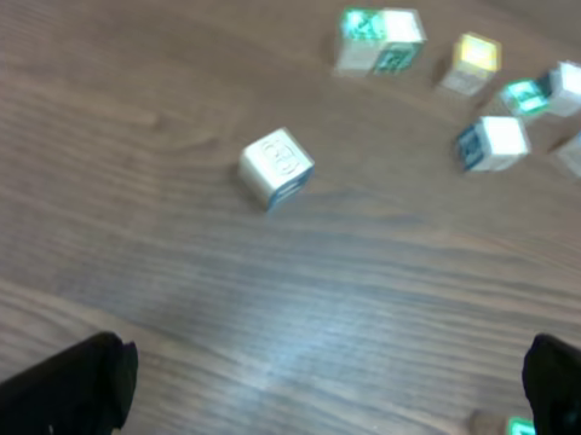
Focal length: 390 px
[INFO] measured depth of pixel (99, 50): 10.6 in
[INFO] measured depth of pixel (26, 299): 8.1 in
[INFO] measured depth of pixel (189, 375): 8.0 in
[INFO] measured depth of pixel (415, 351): 9.0 in
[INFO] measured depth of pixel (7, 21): 10.4 in
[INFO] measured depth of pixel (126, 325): 8.2 in
